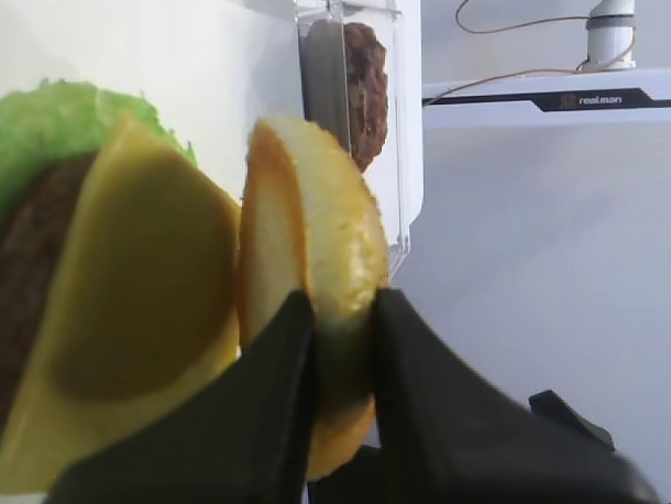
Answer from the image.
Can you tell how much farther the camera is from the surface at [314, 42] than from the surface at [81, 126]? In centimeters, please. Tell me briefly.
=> Depth difference is 12.6cm.
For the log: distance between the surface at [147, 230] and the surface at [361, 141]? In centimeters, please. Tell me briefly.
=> I get 17.1cm.
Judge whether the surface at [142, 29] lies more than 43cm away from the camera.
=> no
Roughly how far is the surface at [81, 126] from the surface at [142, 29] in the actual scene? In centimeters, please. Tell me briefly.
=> That's roughly 6.5cm.
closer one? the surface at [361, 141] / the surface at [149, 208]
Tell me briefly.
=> The surface at [149, 208] sits closer.
